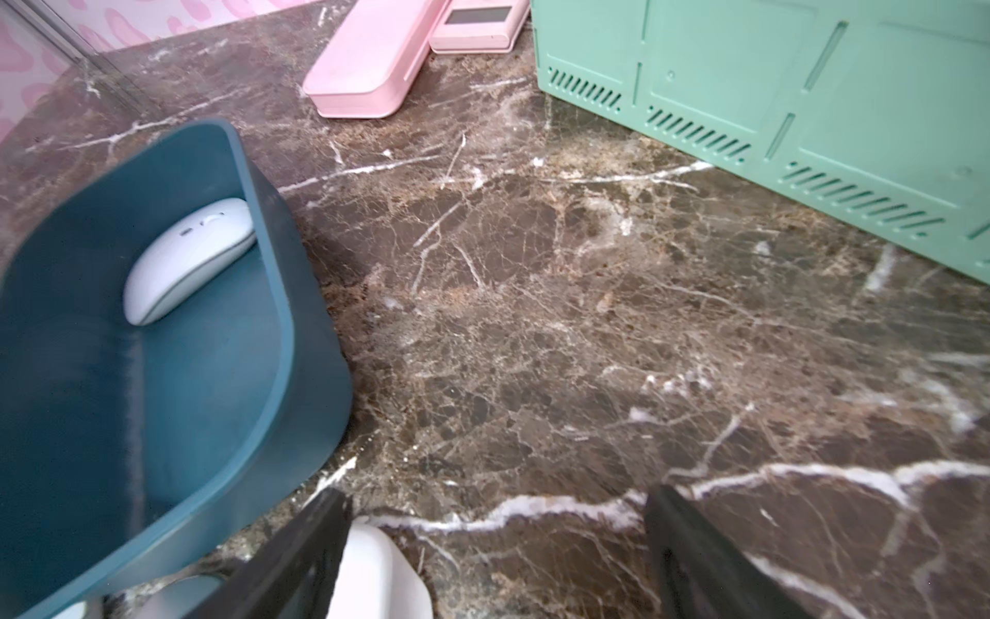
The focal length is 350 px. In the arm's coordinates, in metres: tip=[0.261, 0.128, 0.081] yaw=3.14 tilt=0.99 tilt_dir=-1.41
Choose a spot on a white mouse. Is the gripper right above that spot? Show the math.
White mouse: at (211, 237)
Where the gripper would land: (529, 512)
Offset right in the picture ~ -0.216 m
Offset up in the picture ~ 0.160 m
Picture right, in the arm's axes = (cos(yaw), sin(yaw)) = (cos(3.14), sin(3.14)) = (-1.000, 0.002)
Picture up, in the arm's axes = (-sin(yaw), cos(yaw)) = (-0.002, -1.000)
Move = offset right * picture right + offset up * picture up = -0.216 * (-1.000, 0.002) + 0.160 * (-0.002, -1.000) = (0.216, -0.160) m
New position = tip + move = (0.261, 0.128) + (0.216, -0.160) = (0.477, -0.032) m
Length of the move = sqrt(0.216**2 + (-0.160)**2) = 0.269 m
Lined up (within 0.02 m)? 0.269 >= 0.02, so no
